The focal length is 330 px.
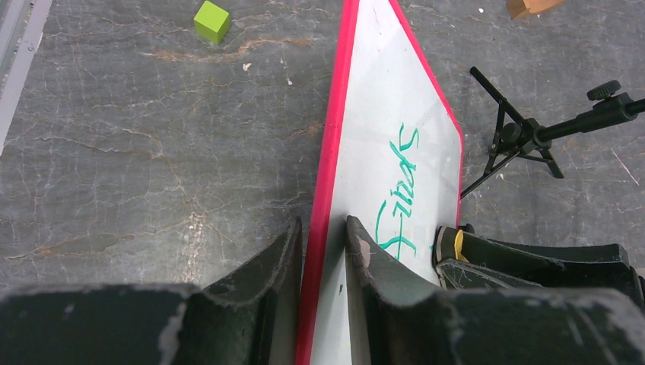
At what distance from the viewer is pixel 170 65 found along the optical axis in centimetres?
32.6

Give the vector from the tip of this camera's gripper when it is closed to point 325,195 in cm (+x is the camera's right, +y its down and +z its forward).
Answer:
(0.1, -1.4, -1.6)

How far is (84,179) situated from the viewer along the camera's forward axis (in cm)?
29.4

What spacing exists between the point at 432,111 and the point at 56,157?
0.329 m

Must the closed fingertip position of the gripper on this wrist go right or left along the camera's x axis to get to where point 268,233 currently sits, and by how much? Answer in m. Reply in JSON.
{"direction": "left", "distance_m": 0.057}

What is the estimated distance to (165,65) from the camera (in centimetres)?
32.4

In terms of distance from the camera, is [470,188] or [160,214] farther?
[470,188]

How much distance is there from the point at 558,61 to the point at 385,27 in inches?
16.49

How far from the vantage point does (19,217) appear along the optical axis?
0.278 metres

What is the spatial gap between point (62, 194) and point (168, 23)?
19.2cm

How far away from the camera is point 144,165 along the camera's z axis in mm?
308

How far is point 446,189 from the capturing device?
310 mm

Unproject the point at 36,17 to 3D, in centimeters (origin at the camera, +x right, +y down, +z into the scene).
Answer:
(-26.9, -15.4, 30.2)

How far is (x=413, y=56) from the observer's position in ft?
0.722

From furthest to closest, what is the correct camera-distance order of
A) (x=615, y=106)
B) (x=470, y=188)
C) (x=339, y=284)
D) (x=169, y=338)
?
(x=470, y=188) > (x=615, y=106) > (x=339, y=284) > (x=169, y=338)

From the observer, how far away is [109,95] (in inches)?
12.13

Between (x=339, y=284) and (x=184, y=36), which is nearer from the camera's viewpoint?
(x=339, y=284)

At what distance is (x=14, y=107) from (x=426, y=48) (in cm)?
42.8

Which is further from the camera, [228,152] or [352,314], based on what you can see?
[228,152]

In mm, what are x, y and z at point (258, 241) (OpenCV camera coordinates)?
(-69, 57, 327)

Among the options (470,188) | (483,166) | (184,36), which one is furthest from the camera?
(483,166)

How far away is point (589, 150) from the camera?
456 millimetres

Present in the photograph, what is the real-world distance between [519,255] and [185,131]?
0.319 m

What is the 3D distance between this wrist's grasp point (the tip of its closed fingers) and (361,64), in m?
0.079

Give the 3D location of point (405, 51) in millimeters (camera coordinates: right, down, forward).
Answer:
(49, -84, 207)

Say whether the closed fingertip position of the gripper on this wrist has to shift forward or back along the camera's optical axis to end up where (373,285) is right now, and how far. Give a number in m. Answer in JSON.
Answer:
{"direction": "back", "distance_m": 0.074}

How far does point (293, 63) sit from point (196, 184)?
6.52 inches
